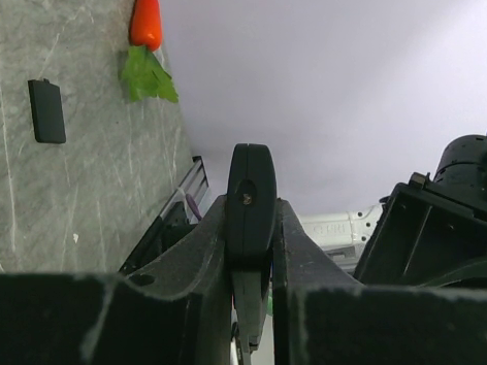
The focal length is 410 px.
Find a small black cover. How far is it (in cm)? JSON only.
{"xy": [44, 94], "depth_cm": 36.8}
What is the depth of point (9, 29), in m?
0.342
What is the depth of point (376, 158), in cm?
84.0
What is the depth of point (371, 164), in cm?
84.6
